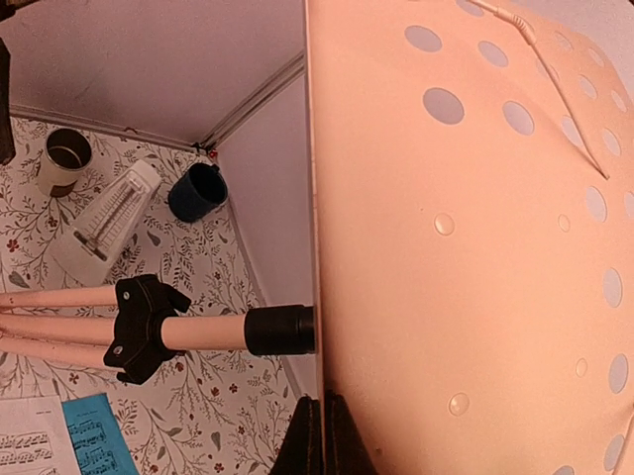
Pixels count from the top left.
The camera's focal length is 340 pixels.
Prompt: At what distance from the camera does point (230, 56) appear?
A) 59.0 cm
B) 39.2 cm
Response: A)

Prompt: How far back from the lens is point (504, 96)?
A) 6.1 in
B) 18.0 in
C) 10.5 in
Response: A)

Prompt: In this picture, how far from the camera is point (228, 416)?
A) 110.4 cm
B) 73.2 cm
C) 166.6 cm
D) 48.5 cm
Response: D)

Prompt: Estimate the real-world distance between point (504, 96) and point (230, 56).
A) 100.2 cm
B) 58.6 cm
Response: B)

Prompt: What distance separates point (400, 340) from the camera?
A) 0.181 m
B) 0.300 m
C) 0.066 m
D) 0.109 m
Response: D)

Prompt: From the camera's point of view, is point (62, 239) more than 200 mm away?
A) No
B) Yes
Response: B)

